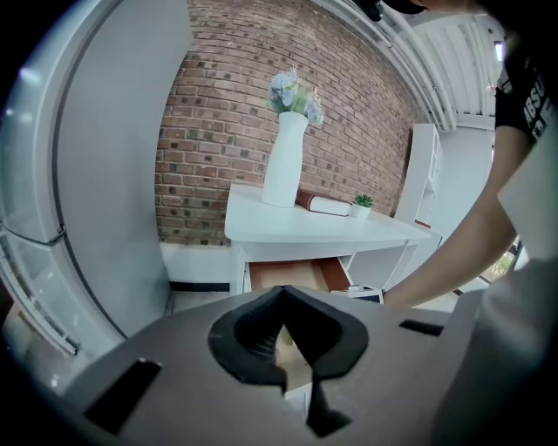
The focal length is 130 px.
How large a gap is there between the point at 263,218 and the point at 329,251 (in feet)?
0.61

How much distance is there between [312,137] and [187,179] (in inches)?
30.16

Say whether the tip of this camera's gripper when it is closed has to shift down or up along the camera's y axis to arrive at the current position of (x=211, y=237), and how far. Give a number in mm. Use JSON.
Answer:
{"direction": "down", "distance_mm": 43}

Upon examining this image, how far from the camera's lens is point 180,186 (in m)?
0.59

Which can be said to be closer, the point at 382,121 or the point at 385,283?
the point at 385,283

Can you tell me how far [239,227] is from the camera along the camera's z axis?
16.6 centimetres

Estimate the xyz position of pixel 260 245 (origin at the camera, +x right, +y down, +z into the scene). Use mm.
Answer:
(-36, 43, 237)

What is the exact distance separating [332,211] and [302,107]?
0.954ft

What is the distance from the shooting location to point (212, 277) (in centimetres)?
80.3

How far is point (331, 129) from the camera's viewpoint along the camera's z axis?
74.6 centimetres

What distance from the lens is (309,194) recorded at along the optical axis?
0.36 metres

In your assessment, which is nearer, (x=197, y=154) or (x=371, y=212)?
(x=197, y=154)

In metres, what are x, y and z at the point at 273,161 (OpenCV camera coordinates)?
(-0.017, -0.149, 0.309)

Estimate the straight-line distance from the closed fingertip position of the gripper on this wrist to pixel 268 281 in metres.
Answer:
0.29

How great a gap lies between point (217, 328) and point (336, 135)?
41.68 inches

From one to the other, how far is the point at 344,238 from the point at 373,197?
122.6 centimetres

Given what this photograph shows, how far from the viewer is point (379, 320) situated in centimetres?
4.8

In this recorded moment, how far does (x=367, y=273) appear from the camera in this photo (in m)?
0.65

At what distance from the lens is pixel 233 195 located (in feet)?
1.16

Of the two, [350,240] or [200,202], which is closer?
[350,240]

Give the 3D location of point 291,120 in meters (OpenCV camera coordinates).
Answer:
(0.028, -0.247, 0.275)

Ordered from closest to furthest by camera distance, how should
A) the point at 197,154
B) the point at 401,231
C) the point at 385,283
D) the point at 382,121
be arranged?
the point at 401,231 → the point at 197,154 → the point at 385,283 → the point at 382,121

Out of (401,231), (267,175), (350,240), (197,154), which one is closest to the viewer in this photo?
(350,240)

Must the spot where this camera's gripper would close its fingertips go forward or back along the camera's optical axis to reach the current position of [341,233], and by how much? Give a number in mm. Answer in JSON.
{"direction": "forward", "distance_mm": 131}

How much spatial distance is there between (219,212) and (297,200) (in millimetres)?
499

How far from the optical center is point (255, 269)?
38.1cm

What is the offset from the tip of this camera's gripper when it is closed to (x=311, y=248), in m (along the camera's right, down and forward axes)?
(0.061, 0.006, 0.171)
